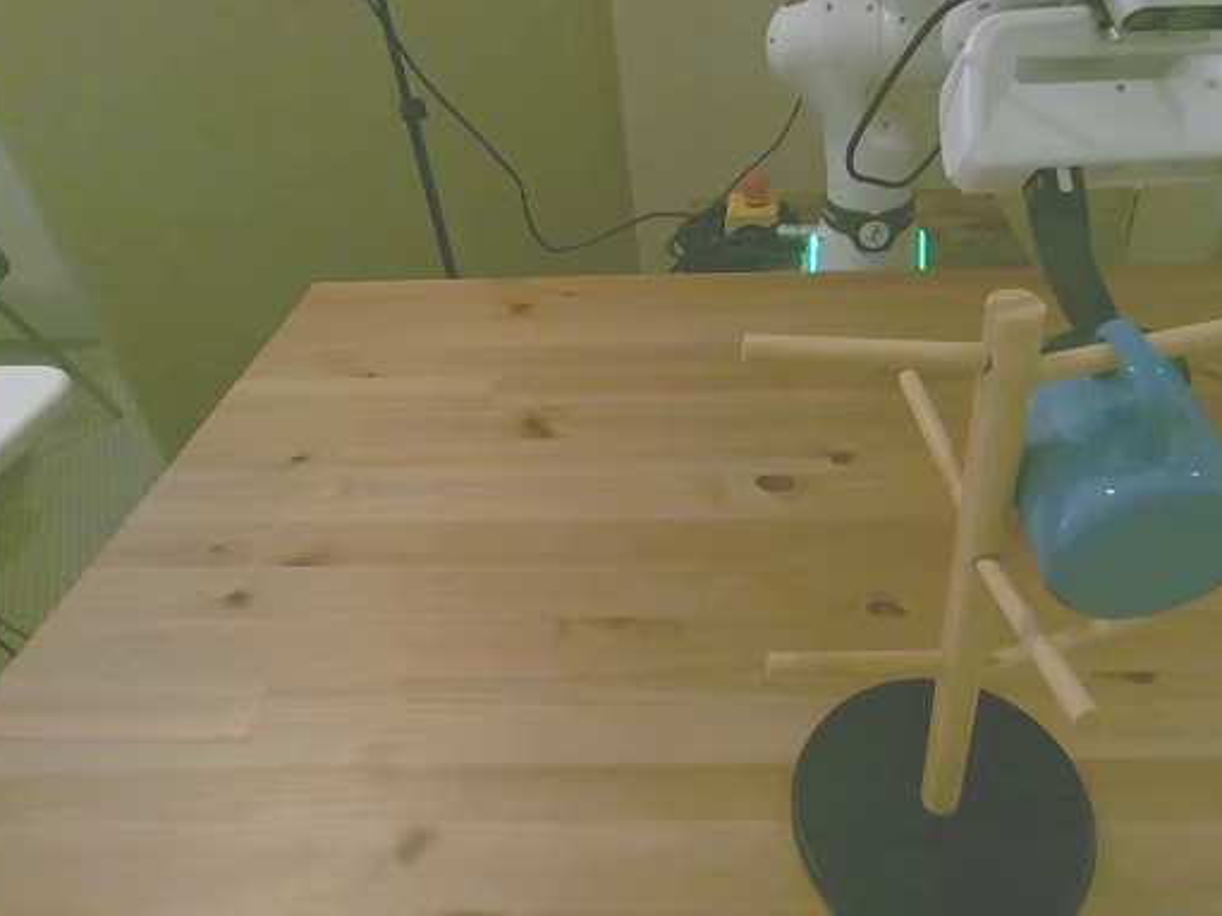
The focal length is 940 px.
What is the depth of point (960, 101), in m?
0.430
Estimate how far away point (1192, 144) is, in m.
0.429
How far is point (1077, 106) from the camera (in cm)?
42.7
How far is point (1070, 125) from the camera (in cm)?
42.3
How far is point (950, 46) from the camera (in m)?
0.476
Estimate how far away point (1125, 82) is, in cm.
43.3
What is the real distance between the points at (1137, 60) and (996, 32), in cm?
7.1
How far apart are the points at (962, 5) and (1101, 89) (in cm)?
7.7
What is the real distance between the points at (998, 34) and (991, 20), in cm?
0.7
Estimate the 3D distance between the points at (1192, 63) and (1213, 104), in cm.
2.4
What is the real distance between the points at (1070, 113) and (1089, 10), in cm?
5.0
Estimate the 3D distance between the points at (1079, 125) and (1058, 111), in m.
0.012
